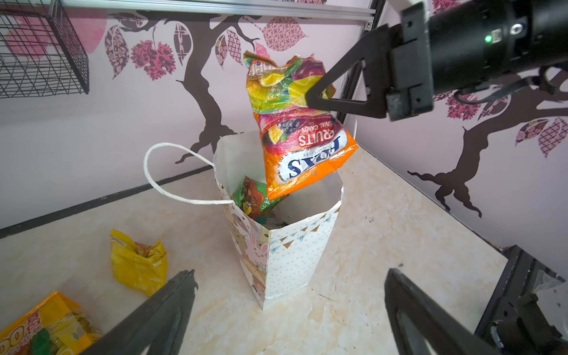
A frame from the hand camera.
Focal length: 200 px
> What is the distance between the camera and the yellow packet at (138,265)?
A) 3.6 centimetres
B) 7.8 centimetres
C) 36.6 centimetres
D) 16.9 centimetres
C
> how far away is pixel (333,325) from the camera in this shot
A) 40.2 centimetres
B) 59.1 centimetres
A
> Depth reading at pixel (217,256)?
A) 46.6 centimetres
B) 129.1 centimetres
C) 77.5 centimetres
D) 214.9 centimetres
A
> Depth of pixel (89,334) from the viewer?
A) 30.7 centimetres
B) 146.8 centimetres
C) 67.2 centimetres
A
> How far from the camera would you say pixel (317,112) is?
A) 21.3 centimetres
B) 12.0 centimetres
A
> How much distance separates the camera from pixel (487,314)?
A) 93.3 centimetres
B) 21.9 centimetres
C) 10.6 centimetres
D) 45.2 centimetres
D
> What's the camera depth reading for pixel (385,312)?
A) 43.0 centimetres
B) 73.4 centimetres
A
